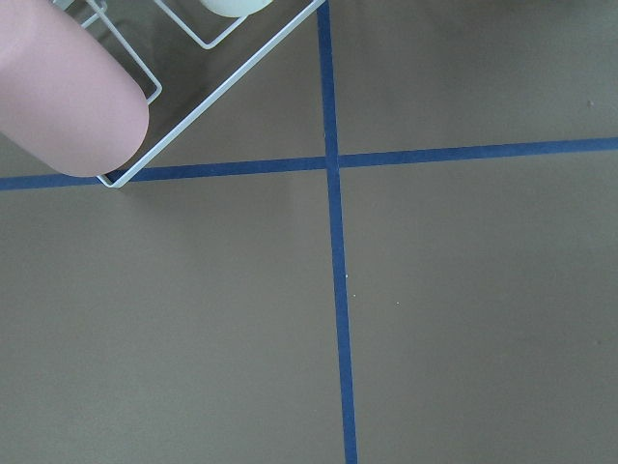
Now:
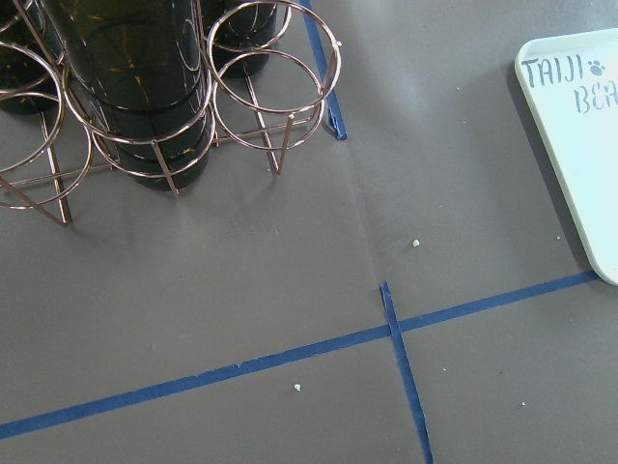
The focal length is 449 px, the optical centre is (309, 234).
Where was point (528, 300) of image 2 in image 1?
out of view
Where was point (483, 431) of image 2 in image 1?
out of view
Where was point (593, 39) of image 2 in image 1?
out of view
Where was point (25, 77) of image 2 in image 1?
out of view
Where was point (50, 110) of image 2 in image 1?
out of view
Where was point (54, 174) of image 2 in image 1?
out of view
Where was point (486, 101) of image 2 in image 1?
out of view
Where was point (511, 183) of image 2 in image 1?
out of view
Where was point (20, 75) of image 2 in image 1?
out of view
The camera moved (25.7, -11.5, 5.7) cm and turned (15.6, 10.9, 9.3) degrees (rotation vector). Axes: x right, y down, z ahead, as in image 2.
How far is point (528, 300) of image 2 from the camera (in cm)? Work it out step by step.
In image 1: out of view, so can't triangulate
Depth by eye ~ 41.2 cm
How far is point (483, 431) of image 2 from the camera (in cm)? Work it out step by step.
In image 1: out of view, so can't triangulate
Depth by eye ~ 37.7 cm
